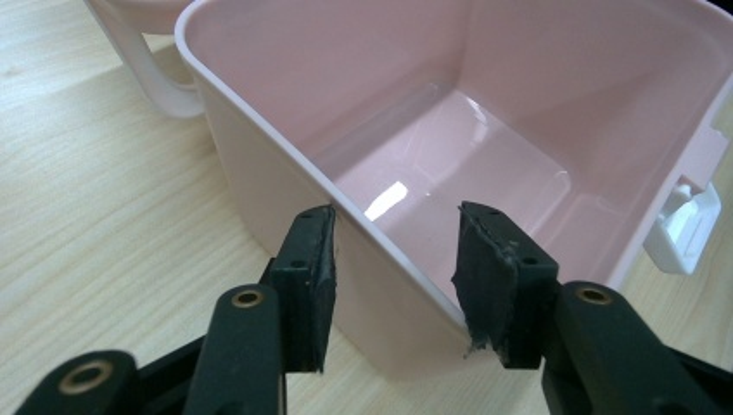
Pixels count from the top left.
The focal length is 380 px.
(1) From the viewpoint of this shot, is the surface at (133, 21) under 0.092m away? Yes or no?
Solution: No.
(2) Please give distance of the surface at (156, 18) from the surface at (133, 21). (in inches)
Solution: Straight line: 0.5in.
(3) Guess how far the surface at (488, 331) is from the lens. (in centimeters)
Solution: Estimated at 8.1cm.
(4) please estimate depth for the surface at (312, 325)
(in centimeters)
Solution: 7.2cm, roughly.
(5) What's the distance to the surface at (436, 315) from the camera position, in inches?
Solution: Estimated at 3.5in.
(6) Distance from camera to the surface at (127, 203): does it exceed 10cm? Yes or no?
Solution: Yes.
